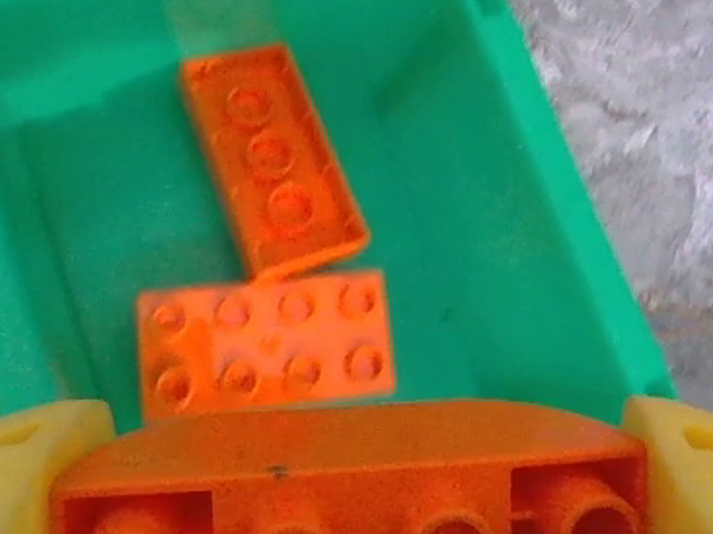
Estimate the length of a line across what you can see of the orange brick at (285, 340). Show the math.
Physical size ≈ 6.3 cm
Endpoints: (141, 356), (388, 329)
Size in the image = √((388 − 141)² + (356 − 329)²) = 248 px
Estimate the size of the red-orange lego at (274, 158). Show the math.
Physical size ≈ 6.2 cm
Endpoints: (236, 53), (314, 267)
Size in the image = √((314 − 236)² + (267 − 53)²) = 228 px
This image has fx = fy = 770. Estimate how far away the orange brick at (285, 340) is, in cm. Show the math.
Depth = focal length × physical size / size in the image = 770 × 6.3 / 248 = 19.6 cm
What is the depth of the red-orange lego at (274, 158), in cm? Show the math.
Depth = focal length × physical size / size in the image = 770 × 6.2 / 228 = 20.9 cm
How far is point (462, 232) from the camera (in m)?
0.20
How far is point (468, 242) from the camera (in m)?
0.20
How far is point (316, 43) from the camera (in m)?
0.21
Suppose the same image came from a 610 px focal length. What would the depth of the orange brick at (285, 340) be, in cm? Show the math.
Depth = focal length × physical size / size in the image = 610 × 6.3 / 248 = 15.5 cm
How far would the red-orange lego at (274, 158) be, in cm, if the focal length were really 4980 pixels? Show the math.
Depth = focal length × physical size / size in the image = 4980 × 6.2 / 228 = 135.4 cm
